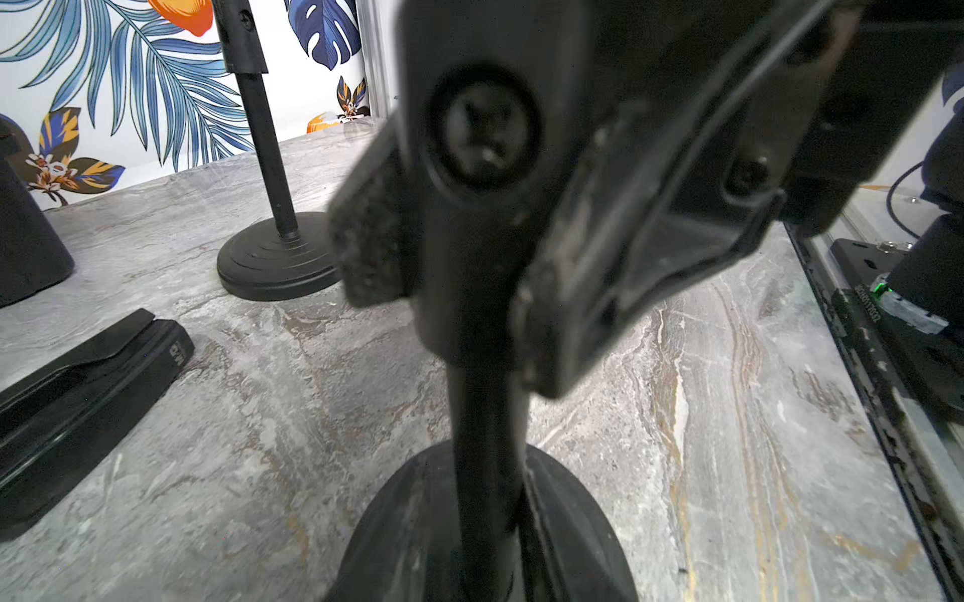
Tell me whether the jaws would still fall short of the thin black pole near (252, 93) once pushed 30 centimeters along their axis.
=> no
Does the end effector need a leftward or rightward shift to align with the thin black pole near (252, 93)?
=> left
